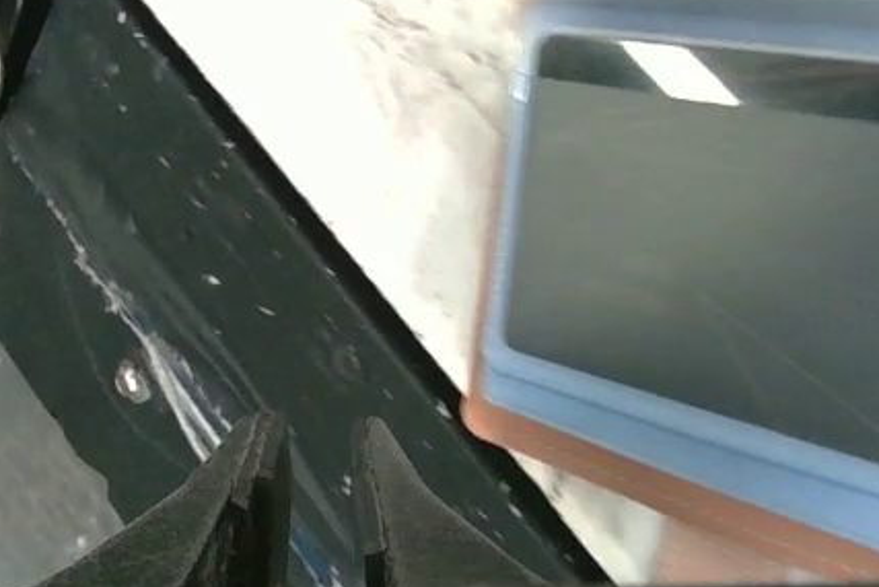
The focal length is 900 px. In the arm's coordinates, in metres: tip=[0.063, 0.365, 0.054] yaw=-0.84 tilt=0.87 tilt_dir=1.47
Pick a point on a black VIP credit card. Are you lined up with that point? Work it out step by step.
Black VIP credit card: pixel (861, 254)
Where the gripper would land if it went straight down: (461, 368)
Gap right in the image ≈ 0.071 m
Gap up in the image ≈ 0.034 m
Image right, in the arm's axes = (cos(yaw), sin(yaw)) = (cos(-0.84), sin(-0.84)) = (0.667, -0.745)
Image up, in the arm's axes = (-sin(yaw), cos(yaw)) = (0.745, 0.667)
Move = gap right · image right + gap up · image up = 0.071 · (0.667, -0.745) + 0.034 · (0.745, 0.667) = (0.073, -0.030) m
Target = tip + move = (0.063, 0.365) + (0.073, -0.030) = (0.136, 0.335) m
Length of the move = √(0.073² + (-0.030)²) = 0.079 m
Lined up (within 0.02 m)? 0.079 ≥ 0.02, so no
